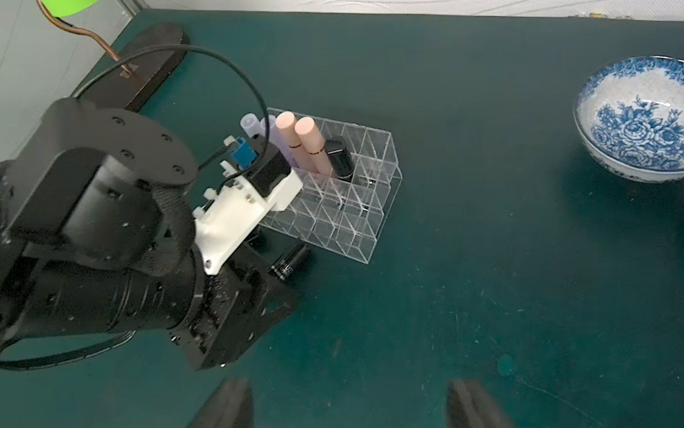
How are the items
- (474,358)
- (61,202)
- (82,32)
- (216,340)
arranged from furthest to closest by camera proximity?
(82,32), (474,358), (216,340), (61,202)

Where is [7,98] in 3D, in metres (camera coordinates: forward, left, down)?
(0.619, 0.524, -0.170)

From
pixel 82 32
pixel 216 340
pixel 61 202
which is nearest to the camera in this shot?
pixel 61 202

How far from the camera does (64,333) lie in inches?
8.65

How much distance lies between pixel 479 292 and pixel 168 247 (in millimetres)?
257

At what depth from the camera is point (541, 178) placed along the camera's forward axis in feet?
1.29

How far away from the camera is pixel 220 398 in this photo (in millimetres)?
95

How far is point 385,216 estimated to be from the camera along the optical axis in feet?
1.38

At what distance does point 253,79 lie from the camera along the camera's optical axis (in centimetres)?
57.8

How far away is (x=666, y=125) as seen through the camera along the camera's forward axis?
0.36m

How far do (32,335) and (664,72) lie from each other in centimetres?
49.2

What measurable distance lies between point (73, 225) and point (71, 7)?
35.3 centimetres

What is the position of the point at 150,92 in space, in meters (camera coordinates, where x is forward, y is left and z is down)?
(0.619, 0.300, -0.179)

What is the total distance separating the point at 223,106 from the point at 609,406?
0.52 meters

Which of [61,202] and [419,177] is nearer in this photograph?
[61,202]

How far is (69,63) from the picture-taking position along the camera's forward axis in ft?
2.23

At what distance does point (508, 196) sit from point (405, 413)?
205mm

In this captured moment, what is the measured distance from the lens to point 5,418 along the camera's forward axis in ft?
1.43

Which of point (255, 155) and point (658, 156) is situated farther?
point (658, 156)

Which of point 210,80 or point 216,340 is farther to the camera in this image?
point 210,80

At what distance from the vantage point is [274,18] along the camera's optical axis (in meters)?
0.64

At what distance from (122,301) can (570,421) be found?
31.1 centimetres

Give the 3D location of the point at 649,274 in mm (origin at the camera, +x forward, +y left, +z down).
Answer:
(334, -247, 43)
